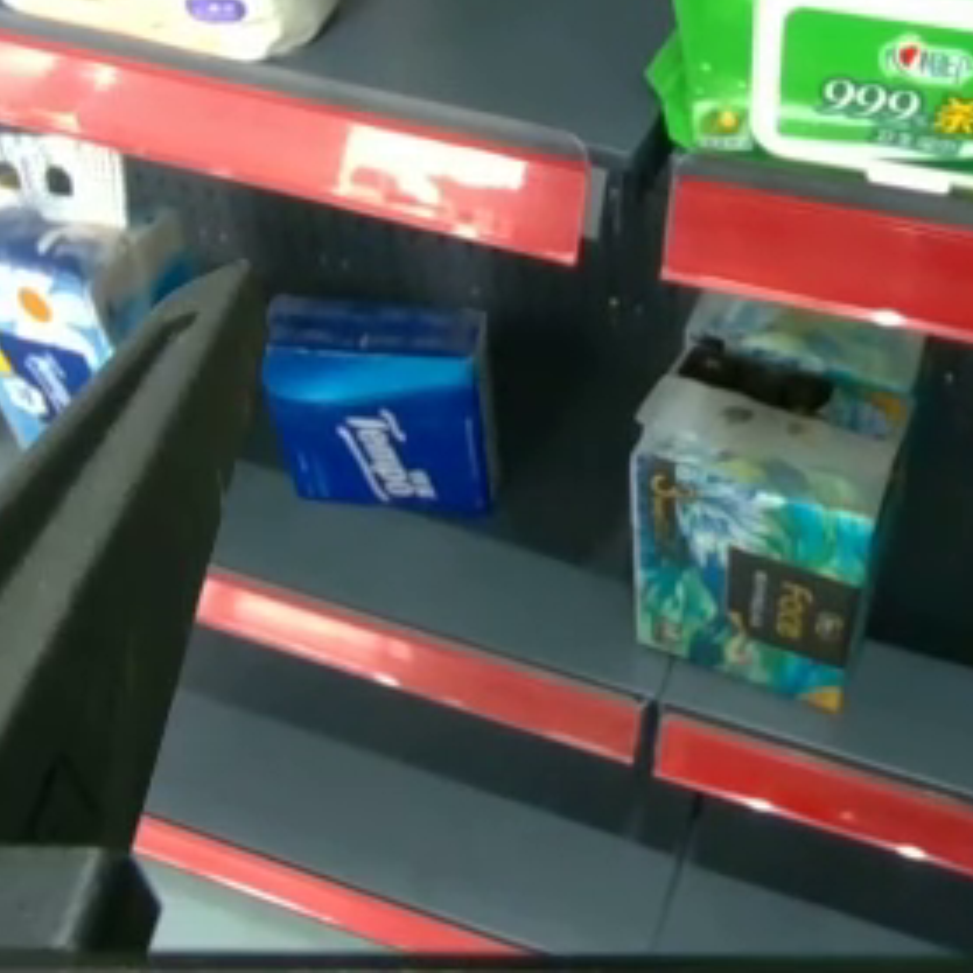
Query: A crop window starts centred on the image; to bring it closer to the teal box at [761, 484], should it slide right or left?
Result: Right
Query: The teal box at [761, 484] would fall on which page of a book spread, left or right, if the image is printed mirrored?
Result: Left
